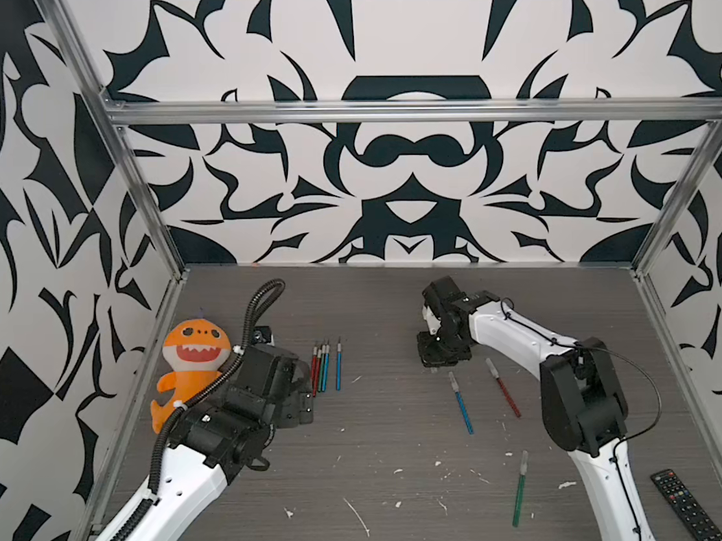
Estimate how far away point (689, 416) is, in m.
0.98
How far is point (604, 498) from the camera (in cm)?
64.4
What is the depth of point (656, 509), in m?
0.88
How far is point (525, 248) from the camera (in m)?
1.23
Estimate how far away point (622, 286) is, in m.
1.23
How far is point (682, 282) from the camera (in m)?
1.11
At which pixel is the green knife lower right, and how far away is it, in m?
(524, 467), 0.902 m
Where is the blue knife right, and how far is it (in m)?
(465, 413), 0.986 m
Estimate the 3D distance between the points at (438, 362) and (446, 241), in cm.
39.3
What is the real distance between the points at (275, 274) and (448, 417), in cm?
56.7
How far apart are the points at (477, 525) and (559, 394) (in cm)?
36.0
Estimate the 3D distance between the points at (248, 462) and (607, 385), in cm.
45.1
